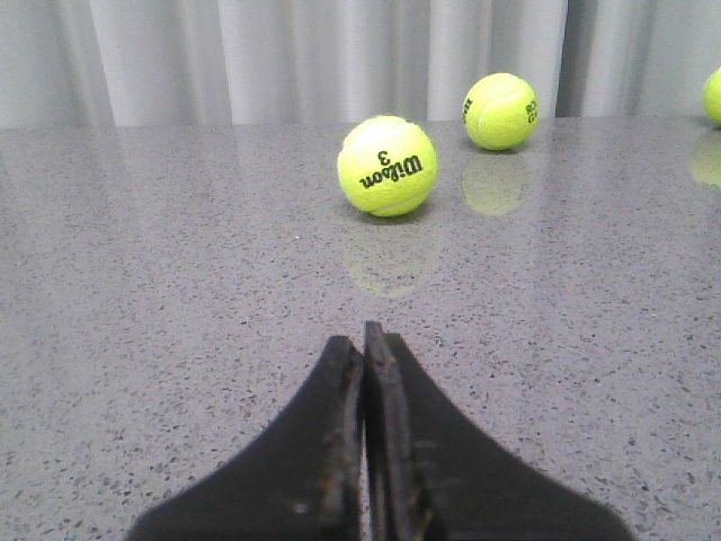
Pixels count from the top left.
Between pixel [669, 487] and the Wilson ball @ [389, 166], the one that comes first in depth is pixel [669, 487].
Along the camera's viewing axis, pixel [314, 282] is 31.2 centimetres out.
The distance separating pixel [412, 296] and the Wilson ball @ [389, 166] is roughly 10.1 centimetres.
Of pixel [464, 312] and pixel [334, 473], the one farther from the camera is pixel [464, 312].
